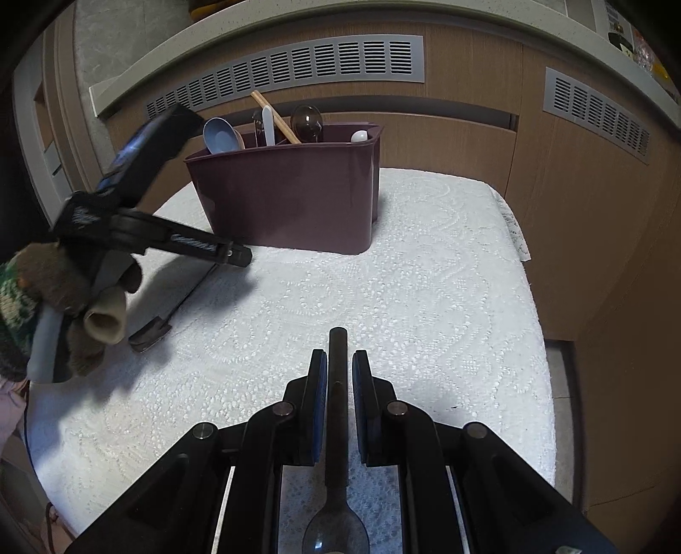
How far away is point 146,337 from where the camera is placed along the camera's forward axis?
0.581 ft

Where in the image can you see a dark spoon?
(336,383)

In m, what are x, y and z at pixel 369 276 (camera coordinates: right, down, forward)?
(0.026, -0.010, 0.220)

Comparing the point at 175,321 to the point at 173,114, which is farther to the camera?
the point at 175,321

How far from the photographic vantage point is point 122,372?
0.164m

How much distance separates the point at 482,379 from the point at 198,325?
0.219 metres

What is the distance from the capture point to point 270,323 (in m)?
0.194

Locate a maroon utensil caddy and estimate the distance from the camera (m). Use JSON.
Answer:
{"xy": [290, 200], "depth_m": 0.212}

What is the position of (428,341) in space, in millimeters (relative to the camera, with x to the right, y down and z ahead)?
(62, 36, 171)

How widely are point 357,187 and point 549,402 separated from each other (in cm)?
21.5

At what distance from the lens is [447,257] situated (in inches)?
9.01

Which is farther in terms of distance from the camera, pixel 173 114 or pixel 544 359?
pixel 544 359

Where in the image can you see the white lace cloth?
[425,277]

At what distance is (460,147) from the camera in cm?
33.4

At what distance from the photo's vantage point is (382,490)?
108mm

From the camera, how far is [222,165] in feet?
0.648

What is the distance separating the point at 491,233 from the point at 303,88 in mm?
349

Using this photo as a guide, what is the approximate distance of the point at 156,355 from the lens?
17.7cm

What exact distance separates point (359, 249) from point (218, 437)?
20.0 cm

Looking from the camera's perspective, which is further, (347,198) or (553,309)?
(553,309)
